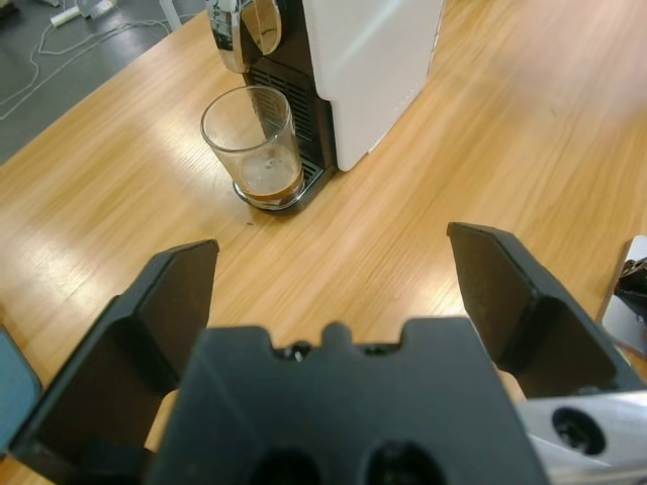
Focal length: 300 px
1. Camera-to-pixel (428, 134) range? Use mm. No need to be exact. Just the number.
357
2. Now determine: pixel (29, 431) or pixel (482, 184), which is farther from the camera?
pixel (482, 184)
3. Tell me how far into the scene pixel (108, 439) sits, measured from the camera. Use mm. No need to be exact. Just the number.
65
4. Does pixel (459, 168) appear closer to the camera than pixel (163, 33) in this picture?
Yes.
